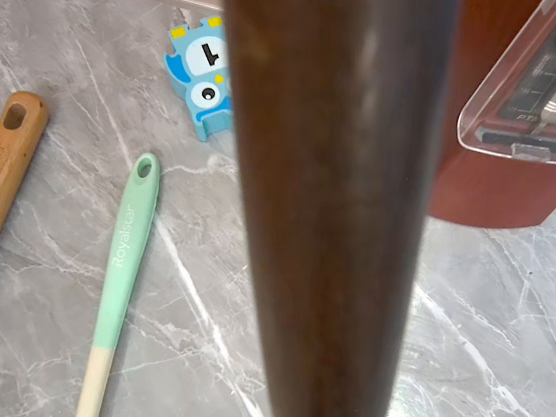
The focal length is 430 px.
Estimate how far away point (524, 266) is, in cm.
28.2
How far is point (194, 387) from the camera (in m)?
0.242
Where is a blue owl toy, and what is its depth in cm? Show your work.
Position in the image: (196, 65)
Endpoints: (191, 28), (209, 135)
Apparent span = √((209 − 191)² + (135 − 28)²) = 109 px
True span ≈ 6.6 cm
Distance = focal length × true span ÷ apparent span = 430 × 6.6 ÷ 109 = 26.0 cm
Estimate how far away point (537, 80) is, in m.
0.196
